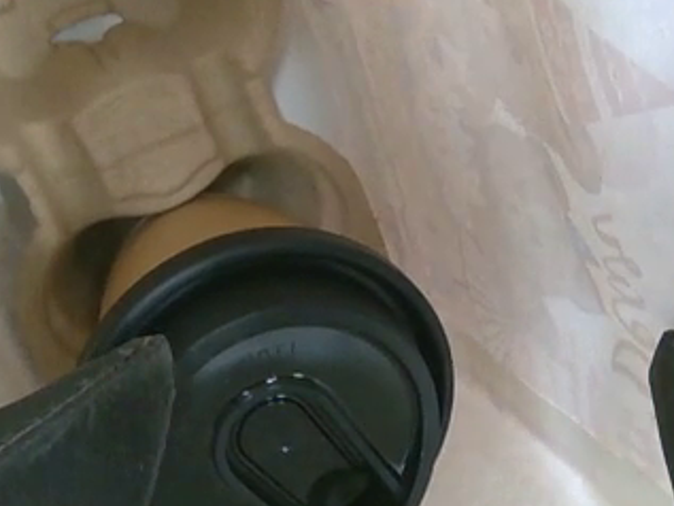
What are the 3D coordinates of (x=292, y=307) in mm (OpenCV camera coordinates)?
(-9, 11, 172)

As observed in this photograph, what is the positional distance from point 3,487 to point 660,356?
0.332 ft

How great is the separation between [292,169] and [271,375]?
0.09 m

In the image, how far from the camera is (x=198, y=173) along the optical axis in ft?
0.77

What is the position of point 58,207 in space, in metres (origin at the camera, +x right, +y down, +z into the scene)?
(-0.073, -0.012, 0.229)

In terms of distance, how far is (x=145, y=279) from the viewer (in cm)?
17.8

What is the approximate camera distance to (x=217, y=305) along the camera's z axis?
0.17 metres

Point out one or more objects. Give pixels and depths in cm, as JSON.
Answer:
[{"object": "takeout coffee", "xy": [275, 430], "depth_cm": 17.5}]

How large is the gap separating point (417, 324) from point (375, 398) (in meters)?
0.02

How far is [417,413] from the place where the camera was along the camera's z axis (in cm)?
18.5

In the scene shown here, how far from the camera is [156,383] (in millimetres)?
142

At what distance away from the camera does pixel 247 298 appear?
0.17 m

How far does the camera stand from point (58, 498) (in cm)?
10.5

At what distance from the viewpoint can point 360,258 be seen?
0.591ft
